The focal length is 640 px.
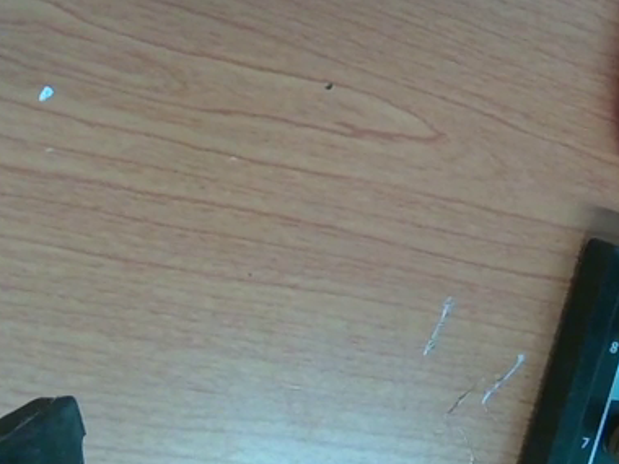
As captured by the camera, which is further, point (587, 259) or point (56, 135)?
point (587, 259)

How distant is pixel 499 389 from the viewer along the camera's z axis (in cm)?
20.4

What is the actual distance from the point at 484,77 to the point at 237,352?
0.110m

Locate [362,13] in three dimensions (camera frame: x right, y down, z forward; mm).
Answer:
(15, -62, 179)

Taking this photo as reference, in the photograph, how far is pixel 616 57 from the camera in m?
0.193

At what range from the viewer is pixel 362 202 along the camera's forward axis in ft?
0.614

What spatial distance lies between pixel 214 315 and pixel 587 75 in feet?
0.446

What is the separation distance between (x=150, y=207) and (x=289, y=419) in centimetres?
7.4

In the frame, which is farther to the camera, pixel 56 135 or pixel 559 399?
pixel 559 399

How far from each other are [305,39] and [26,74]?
0.073 m

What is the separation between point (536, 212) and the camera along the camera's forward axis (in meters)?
0.196

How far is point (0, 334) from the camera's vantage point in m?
0.177

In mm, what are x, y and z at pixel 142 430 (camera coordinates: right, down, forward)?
(-47, 56, 187)

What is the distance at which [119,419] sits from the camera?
7.30 inches

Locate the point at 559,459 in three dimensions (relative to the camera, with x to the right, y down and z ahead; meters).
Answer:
(0.079, 0.072, 0.195)

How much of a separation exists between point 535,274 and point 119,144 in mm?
131

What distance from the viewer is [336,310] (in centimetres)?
19.1

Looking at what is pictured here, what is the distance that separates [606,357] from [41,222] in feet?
0.551

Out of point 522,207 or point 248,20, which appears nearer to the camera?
point 248,20

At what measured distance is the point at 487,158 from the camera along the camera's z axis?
0.191m

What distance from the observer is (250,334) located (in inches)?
7.39
